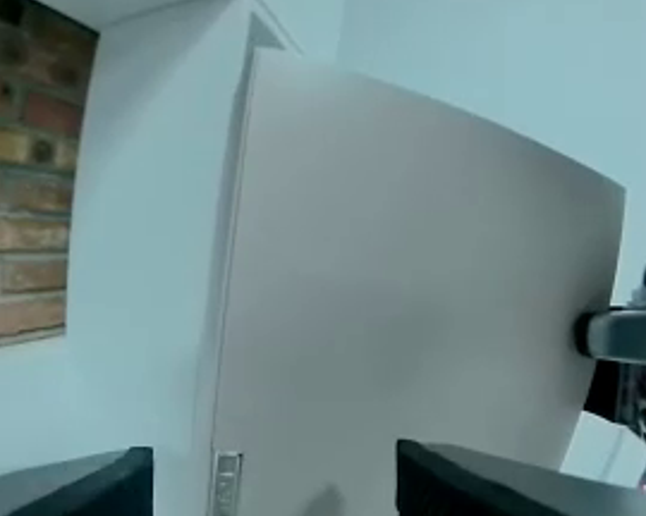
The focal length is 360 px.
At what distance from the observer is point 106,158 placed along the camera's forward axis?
371 mm

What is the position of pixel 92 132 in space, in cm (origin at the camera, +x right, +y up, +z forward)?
(-27.8, 15.9, 37.7)

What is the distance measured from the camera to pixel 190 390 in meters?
0.344

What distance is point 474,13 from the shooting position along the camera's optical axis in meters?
0.702

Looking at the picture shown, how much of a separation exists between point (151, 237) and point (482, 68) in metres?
0.740

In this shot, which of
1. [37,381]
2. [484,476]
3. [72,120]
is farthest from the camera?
[72,120]

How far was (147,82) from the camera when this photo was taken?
351 millimetres

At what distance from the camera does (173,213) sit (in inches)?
13.56

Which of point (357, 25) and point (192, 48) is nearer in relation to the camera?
point (192, 48)

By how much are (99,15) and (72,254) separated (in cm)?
30.7

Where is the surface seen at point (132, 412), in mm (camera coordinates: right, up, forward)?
(-221, -184, 370)

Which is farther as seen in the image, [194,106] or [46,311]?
[46,311]

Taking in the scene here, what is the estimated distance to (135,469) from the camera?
68 millimetres

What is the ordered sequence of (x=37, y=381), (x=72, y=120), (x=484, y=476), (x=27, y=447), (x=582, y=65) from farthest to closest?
(x=582, y=65), (x=72, y=120), (x=37, y=381), (x=27, y=447), (x=484, y=476)

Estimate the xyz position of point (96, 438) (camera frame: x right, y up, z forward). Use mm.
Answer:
(-291, -240, 386)

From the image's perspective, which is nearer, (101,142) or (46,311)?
(101,142)

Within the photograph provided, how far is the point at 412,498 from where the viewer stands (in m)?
0.081

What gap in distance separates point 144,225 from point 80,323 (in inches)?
6.74

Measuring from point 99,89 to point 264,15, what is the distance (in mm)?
221

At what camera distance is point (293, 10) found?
58.9 centimetres

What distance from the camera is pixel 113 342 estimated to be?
1.232 feet

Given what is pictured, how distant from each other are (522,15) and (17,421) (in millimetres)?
1144

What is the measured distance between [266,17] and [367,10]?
51.7 centimetres
